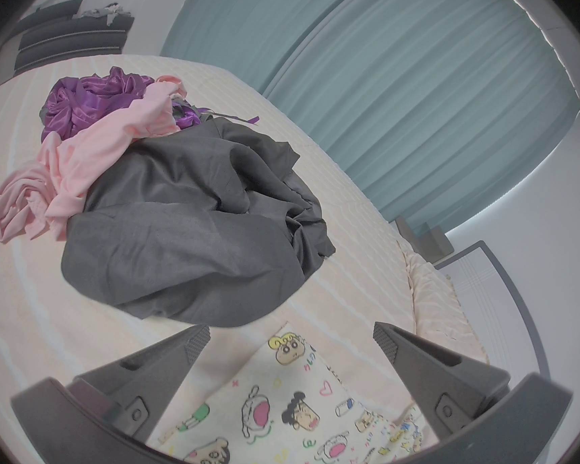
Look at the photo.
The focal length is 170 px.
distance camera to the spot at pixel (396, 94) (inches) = 32.7
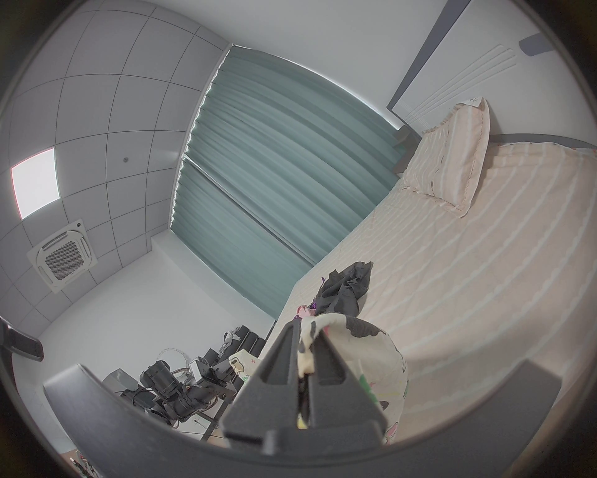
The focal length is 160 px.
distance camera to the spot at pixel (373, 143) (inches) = 52.9
